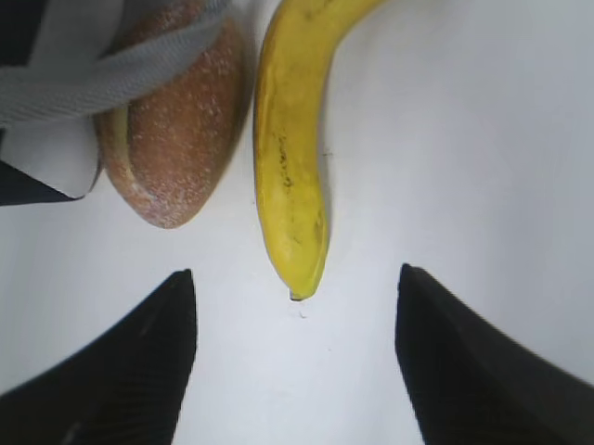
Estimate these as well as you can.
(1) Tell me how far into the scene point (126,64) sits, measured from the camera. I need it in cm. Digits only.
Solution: 19.6
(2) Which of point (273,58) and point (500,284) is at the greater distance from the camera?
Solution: point (500,284)
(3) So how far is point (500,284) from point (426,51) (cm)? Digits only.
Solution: 13.5
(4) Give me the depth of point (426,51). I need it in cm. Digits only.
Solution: 24.4
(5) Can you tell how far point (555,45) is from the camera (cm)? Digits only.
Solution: 23.6
